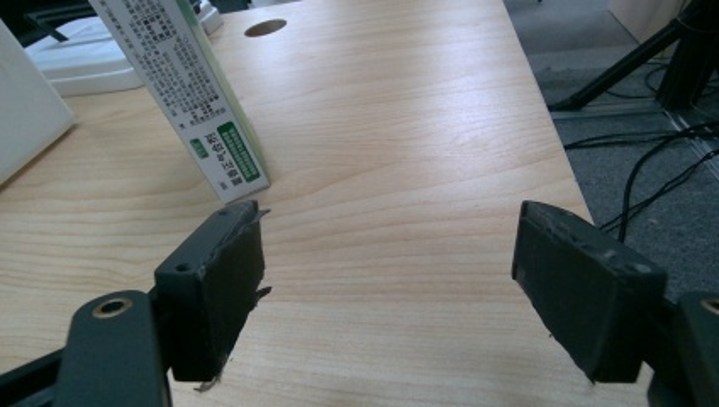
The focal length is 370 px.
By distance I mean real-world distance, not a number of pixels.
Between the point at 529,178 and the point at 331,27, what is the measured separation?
28.5 centimetres

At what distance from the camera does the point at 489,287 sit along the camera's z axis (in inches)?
5.46

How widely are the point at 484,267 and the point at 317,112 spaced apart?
16.2 centimetres

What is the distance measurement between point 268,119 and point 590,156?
1096 millimetres

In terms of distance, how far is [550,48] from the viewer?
1538 mm

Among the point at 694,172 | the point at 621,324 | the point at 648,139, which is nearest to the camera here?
the point at 621,324

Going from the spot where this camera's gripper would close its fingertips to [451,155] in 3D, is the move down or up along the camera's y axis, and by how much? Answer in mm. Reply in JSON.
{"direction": "up", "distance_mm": 32}

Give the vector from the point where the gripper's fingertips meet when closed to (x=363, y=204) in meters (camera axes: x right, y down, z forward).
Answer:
(-0.006, -0.006, 0.071)

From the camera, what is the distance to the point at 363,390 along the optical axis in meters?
0.120

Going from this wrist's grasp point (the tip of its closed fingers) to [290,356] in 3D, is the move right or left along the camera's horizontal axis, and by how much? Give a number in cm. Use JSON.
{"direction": "left", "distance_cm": 3.4}

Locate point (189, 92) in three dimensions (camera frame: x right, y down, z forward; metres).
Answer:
(-0.075, -0.049, 0.162)

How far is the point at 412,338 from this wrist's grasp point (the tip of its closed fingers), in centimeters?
4.6

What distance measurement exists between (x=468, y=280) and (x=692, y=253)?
3.138 feet

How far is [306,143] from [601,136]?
1175 mm

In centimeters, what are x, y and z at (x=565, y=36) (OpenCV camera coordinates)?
(90.0, -72.6, 159.4)

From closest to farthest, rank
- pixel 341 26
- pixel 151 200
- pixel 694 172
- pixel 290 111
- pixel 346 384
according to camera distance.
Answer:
pixel 346 384 → pixel 151 200 → pixel 290 111 → pixel 341 26 → pixel 694 172

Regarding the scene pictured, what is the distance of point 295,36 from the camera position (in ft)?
1.236

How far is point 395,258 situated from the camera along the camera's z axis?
0.156m

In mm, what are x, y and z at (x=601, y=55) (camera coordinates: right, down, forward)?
(946, -578, 1427)

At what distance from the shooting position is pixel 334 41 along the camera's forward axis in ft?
1.139

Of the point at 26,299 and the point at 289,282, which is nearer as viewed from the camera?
the point at 289,282

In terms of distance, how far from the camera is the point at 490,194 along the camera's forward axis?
17.2 cm

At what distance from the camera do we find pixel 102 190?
9.32 inches

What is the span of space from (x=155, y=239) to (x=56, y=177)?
0.133 meters

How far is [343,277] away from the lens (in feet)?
0.506

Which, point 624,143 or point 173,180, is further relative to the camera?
point 624,143

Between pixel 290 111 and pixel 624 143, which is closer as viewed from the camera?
pixel 290 111
